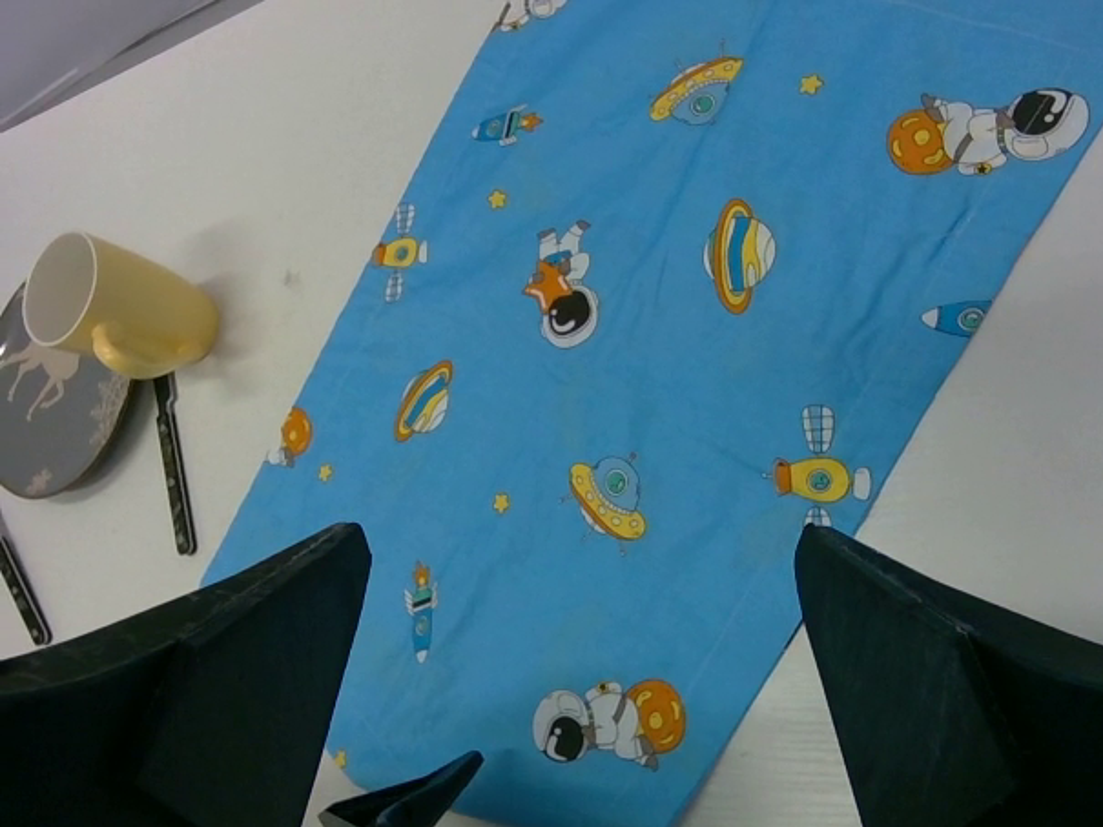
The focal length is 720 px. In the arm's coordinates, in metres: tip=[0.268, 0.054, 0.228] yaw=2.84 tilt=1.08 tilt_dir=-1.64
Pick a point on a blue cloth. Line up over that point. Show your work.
Blue cloth: at (586, 463)
Spot straight below the gripper: (774, 549)
Gap right in the image ≈ -0.100 m
Gap up in the image ≈ 0.049 m
Image right, in the arm's axes = (cos(yaw), sin(yaw)) = (cos(2.84), sin(2.84)) = (-0.955, 0.297)
Image up, in the arm's axes = (-sin(yaw), cos(yaw)) = (-0.297, -0.955)
Move = gap right · image right + gap up · image up = -0.100 · (-0.955, 0.297) + 0.049 · (-0.297, -0.955) = (0.081, -0.076) m
New position = tip + move = (0.268, 0.054) + (0.081, -0.076) = (0.349, -0.022) m
Length of the move = √(0.081² + (-0.076)²) = 0.111 m
Lined up before the move (within 0.02 m)? 0.111 ≥ 0.02, so no
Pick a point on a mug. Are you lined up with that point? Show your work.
Mug: at (103, 301)
Spot straight below the gripper: (774, 549)
Gap right in the image ≈ -0.396 m
Gap up in the image ≈ 0.161 m
Image right, in the arm's axes = (cos(yaw), sin(yaw)) = (cos(2.84), sin(2.84)) = (-0.955, 0.297)
Image up, in the arm's axes = (-sin(yaw), cos(yaw)) = (-0.297, -0.955)
Move = gap right · image right + gap up · image up = -0.396 · (-0.955, 0.297) + 0.161 · (-0.297, -0.955) = (0.330, -0.271) m
New position = tip + move = (0.268, 0.054) + (0.330, -0.271) = (0.598, -0.217) m
Length of the move = √(0.330² + (-0.271)²) = 0.427 m
Lined up (within 0.02 m)? 0.427 ≥ 0.02, so no
